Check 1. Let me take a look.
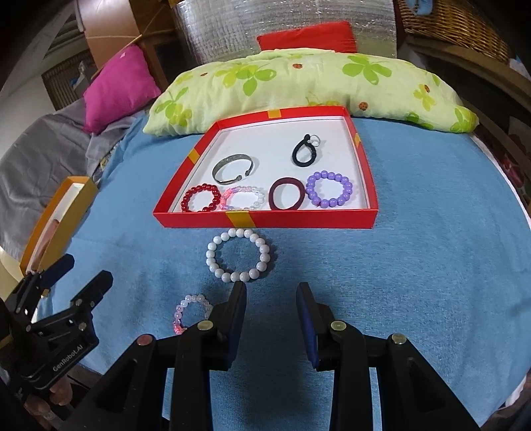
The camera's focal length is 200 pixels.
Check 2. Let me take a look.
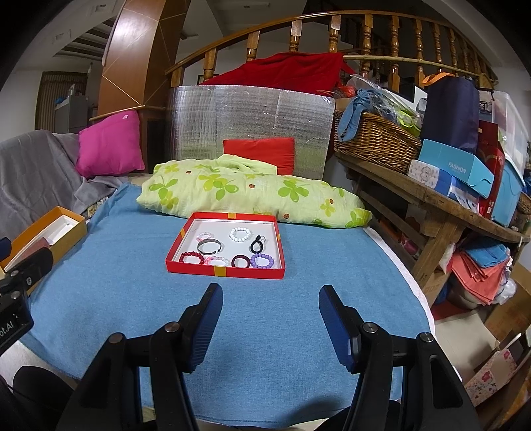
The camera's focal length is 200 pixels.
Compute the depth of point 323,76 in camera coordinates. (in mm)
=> Roughly 903 millimetres
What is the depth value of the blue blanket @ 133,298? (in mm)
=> Roughly 330 millimetres
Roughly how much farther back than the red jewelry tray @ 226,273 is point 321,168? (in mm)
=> Roughly 745 millimetres
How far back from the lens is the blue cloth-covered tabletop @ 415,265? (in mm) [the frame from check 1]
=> Roughly 159 millimetres
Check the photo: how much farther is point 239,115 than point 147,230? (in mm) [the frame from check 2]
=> Roughly 481 millimetres
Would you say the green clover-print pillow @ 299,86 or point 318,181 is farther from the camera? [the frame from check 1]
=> The green clover-print pillow @ 299,86
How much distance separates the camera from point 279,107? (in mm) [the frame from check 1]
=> Roughly 348 millimetres
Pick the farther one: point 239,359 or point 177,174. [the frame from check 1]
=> Point 177,174
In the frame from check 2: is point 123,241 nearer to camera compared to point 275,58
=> Yes
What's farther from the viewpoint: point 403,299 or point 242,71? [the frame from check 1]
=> Point 242,71
